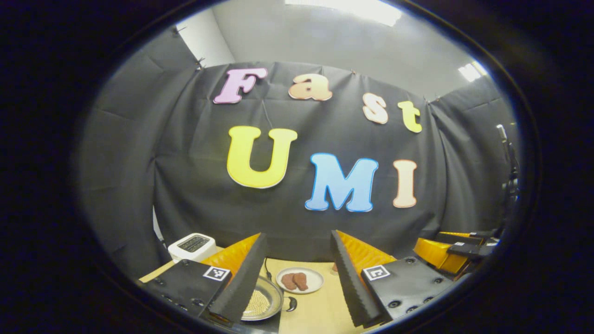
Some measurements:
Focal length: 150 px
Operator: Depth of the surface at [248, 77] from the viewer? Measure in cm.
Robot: about 78.5 centimeters
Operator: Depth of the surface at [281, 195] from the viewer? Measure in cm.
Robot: about 68.3 centimeters
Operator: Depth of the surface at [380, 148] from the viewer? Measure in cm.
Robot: about 72.6 centimeters
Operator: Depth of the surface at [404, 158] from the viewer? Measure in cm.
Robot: about 71.9 centimeters
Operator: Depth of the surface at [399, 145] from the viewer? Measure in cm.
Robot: about 73.2 centimeters
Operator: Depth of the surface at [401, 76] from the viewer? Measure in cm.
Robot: about 95.9 centimeters
